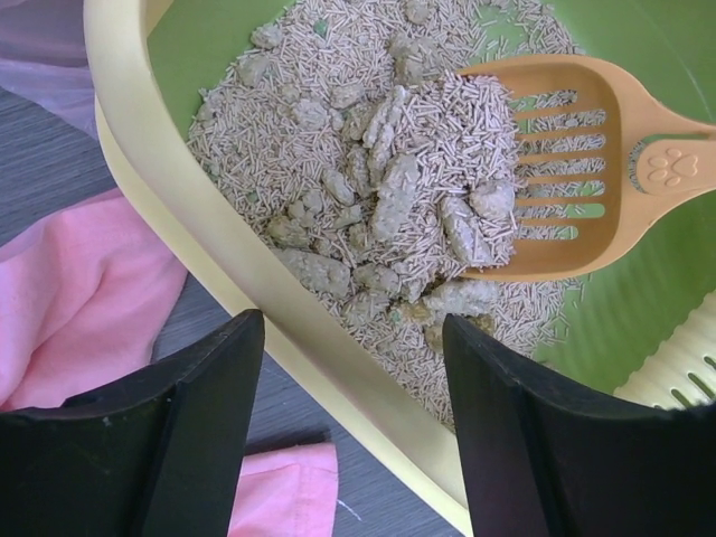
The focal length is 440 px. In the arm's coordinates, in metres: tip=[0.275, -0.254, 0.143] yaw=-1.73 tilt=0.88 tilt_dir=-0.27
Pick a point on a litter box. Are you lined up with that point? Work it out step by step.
Litter box: at (150, 69)
Spot straight below the gripper: (329, 297)
Offset right in the picture ≈ -0.058 m
Offset up in the picture ≈ 0.070 m
Picture right, in the arm's axes = (cos(yaw), sin(yaw)) = (cos(-1.73), sin(-1.73)) = (-0.159, -0.987)
Picture up, in the arm's axes = (-sin(yaw), cos(yaw)) = (0.987, -0.159)
Move = offset right × picture right + offset up × picture up = -0.058 × (-0.159, -0.987) + 0.070 × (0.987, -0.159) = (0.078, 0.046) m
Target = tip + move = (0.275, -0.254) + (0.078, 0.046) = (0.353, -0.208) m
Distance to move = √(0.078² + 0.046²) = 0.091 m
Lined up (within 0.02 m)? 0.091 ≥ 0.02, so no
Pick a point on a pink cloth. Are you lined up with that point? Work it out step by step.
Pink cloth: at (91, 282)
Spot straight below the gripper: (329, 297)
Offset right in the picture ≈ -0.133 m
Offset up in the picture ≈ 0.007 m
Picture right, in the arm's axes = (cos(yaw), sin(yaw)) = (cos(-1.73), sin(-1.73)) = (-0.159, -0.987)
Picture up, in the arm's axes = (-sin(yaw), cos(yaw)) = (0.987, -0.159)
Move = offset right × picture right + offset up × picture up = -0.133 × (-0.159, -0.987) + 0.007 × (0.987, -0.159) = (0.028, 0.130) m
Target = tip + move = (0.275, -0.254) + (0.028, 0.130) = (0.303, -0.124) m
Distance to move = √(0.028² + 0.130²) = 0.133 m
Lined up (within 0.02 m)? 0.133 ≥ 0.02, so no
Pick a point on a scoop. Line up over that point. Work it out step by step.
Scoop: at (675, 167)
Spot straight below the gripper: (329, 297)
Offset right in the picture ≈ 0.118 m
Offset up in the picture ≈ 0.056 m
Picture right, in the arm's axes = (cos(yaw), sin(yaw)) = (cos(-1.73), sin(-1.73)) = (-0.159, -0.987)
Picture up, in the arm's axes = (-sin(yaw), cos(yaw)) = (0.987, -0.159)
Move = offset right × picture right + offset up × picture up = 0.118 × (-0.159, -0.987) + 0.056 × (0.987, -0.159) = (0.037, -0.125) m
Target = tip + move = (0.275, -0.254) + (0.037, -0.125) = (0.312, -0.379) m
Distance to move = √(0.037² + (-0.125)²) = 0.130 m
Lined up before moving (within 0.02 m)? 0.130 ≥ 0.02, so no
